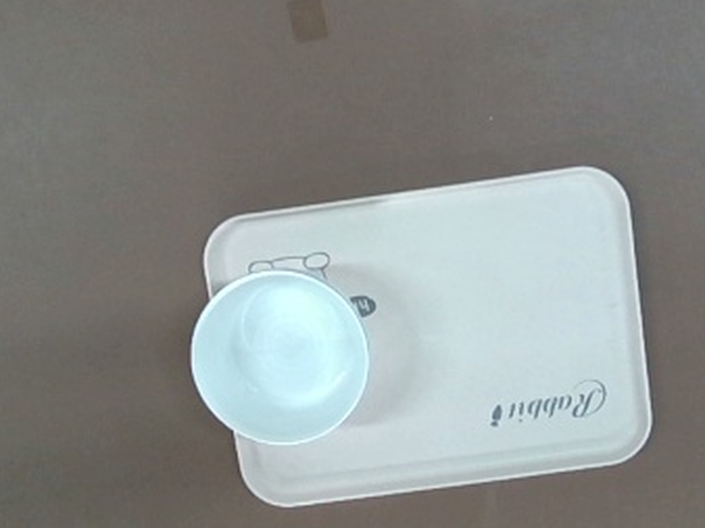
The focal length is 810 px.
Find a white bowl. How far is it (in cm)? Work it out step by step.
Location: (278, 360)
Edges: (190, 358), (368, 358)
Apparent size = 368 − 190 = 178 px
True size ≈ 12.0 cm
Depth = focal length × true size ÷ apparent size = 810 × 12.0 ÷ 178 = 54.6 cm
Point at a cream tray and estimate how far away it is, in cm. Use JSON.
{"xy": [541, 303], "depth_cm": 58.5}
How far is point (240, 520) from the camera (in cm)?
61.4
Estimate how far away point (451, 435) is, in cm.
59.9
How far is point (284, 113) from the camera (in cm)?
57.3
